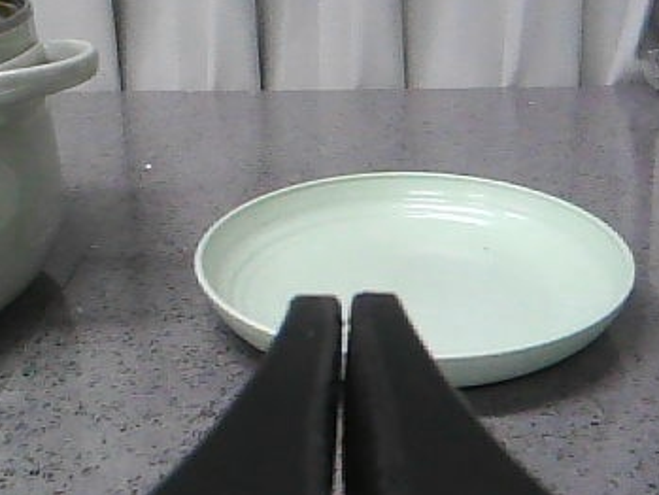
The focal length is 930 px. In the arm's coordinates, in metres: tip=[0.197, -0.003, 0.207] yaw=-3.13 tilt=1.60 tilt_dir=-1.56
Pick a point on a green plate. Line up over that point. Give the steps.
Green plate: pixel (508, 276)
Going straight down, the gripper lands: below the image
Gap right in the image ≈ 0.076 m
Gap up in the image ≈ 0.295 m
Image right, in the arm's axes = (cos(yaw), sin(yaw)) = (cos(-3.13), sin(-3.13)) = (-1.000, -0.012)
Image up, in the arm's axes = (-sin(yaw), cos(yaw)) = (0.012, -1.000)
Move = gap right × image right + gap up × image up = 0.076 × (-1.000, -0.012) + 0.295 × (0.012, -1.000) = (-0.072, -0.296) m
New position = tip + move = (0.197, -0.003) + (-0.072, -0.296) = (0.125, -0.299) m
Length of the move = √((-0.072)² + (-0.296)²) = 0.305 m
Lined up before the move (within 0.02 m)? 0.305 ≥ 0.02, so no
